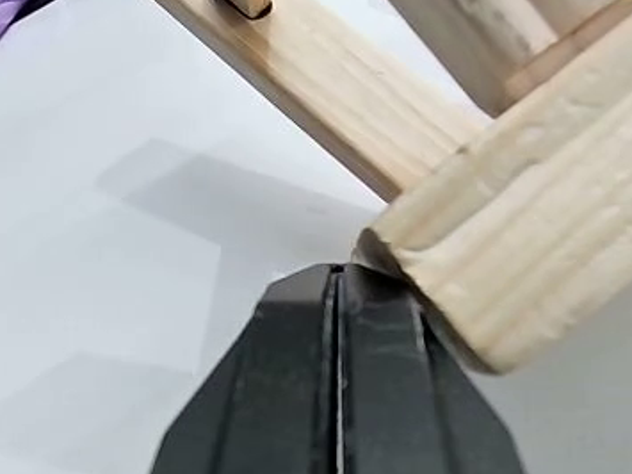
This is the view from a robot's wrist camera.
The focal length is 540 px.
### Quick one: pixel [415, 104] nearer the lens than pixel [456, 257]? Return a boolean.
False

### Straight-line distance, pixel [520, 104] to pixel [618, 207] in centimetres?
2.0cm.

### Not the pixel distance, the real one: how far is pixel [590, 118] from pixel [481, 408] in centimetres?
4.4cm.

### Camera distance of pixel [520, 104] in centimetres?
7.9cm.

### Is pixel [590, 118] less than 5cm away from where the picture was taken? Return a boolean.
False

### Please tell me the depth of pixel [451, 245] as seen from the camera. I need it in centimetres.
7.5cm.

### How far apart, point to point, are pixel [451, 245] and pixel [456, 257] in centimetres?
0.2cm.

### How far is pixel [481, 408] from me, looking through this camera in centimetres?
6.1cm.

